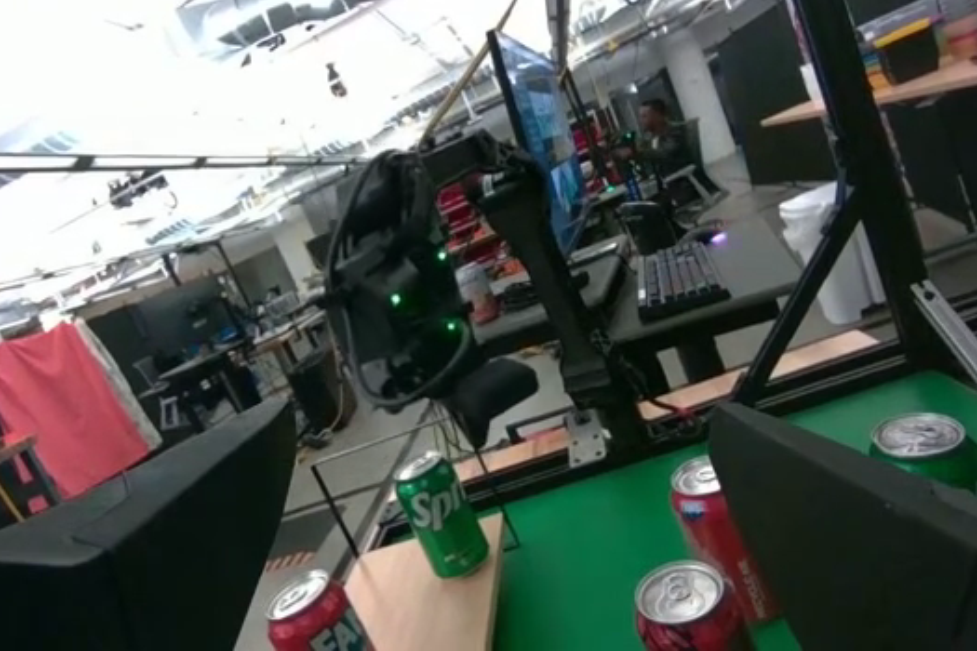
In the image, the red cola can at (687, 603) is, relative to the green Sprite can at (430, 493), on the right.
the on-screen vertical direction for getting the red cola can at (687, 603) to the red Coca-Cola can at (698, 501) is up
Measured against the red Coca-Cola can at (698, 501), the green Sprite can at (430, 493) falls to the left in the image.
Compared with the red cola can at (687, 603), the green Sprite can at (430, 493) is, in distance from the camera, farther.
